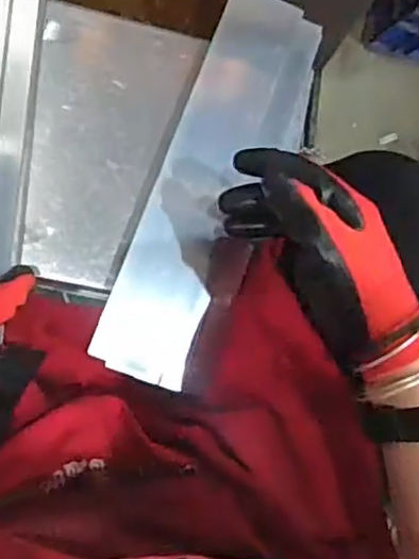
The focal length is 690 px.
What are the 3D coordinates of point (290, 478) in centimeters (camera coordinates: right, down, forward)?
(5.5, 13.8, 47.7)

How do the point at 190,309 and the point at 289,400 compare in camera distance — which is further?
the point at 190,309

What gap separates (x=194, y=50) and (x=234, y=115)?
69 mm

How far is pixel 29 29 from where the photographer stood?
20.82 inches

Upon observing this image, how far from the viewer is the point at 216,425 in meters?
0.504

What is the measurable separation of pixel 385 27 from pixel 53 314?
81.2 centimetres

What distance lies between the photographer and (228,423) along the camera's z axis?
0.500 metres

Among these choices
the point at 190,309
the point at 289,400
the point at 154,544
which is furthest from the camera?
the point at 190,309

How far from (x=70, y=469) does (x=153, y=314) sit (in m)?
0.138

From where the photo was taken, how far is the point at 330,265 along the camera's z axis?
1.360 feet

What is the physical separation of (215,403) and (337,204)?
178mm

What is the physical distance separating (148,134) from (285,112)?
0.118 m

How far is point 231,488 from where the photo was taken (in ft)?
1.581

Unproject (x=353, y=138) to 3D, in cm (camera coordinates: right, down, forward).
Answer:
(25.0, -24.6, 124.2)

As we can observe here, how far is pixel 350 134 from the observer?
1240mm

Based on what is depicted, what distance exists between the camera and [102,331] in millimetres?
543

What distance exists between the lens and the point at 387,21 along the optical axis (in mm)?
1156

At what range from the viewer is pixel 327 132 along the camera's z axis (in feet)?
4.107

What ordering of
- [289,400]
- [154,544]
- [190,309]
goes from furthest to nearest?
[190,309] > [289,400] > [154,544]

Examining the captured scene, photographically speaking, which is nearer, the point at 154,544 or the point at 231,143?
the point at 154,544

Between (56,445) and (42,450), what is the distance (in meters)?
0.011

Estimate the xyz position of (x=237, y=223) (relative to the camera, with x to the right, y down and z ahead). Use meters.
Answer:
(0.018, -0.039, 0.483)
